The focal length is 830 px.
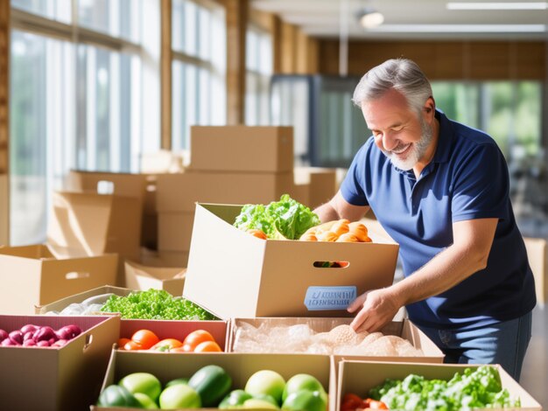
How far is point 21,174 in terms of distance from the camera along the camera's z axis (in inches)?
215

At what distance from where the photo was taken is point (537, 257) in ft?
20.6

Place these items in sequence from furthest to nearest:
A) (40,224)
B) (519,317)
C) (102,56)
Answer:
(102,56) → (40,224) → (519,317)

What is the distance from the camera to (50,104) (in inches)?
229

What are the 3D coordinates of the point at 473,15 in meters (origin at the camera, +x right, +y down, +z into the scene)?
(2.98, -2.85, 12.41)

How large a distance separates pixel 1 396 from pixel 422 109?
1163mm

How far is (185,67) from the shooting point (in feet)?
30.3

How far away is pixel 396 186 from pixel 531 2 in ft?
31.4

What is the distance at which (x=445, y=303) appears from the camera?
2180 millimetres

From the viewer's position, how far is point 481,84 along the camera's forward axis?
16.0m

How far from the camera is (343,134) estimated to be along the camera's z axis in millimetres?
12766

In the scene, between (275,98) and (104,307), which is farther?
(275,98)

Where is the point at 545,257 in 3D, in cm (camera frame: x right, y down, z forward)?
(208, 40, 633)

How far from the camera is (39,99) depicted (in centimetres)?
568

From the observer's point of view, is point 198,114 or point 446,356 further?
point 198,114

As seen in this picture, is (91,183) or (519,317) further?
(91,183)

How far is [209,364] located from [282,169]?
2650 mm

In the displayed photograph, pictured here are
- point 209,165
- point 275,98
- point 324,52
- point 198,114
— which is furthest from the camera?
point 324,52

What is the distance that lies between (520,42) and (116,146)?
35.9 ft

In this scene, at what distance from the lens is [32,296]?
116 inches

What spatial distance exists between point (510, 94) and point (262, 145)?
12754 millimetres

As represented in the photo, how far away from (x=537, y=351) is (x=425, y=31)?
10161 mm

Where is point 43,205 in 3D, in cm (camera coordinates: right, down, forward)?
(-159, 0, 571)
